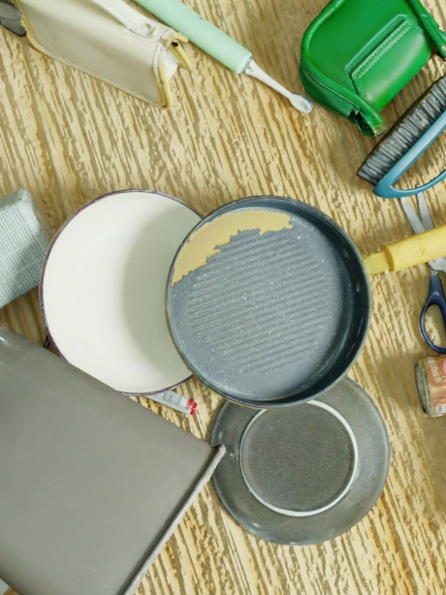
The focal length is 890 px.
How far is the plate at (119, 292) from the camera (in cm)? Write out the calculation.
Edge pixels: (126, 190), (126, 394)
Real size ≈ 19.3 cm
Apparent size = 394 - 190 = 204 px
Depth = focal length * real size / apparent size = 890 * 19.3 / 204 = 84.2 cm
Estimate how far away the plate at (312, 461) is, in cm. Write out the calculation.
Edge pixels: (210, 440), (389, 440)
Real size ≈ 17.3 cm
Apparent size = 389 - 210 = 179 px
Depth = focal length * real size / apparent size = 890 * 17.3 / 179 = 86.0 cm
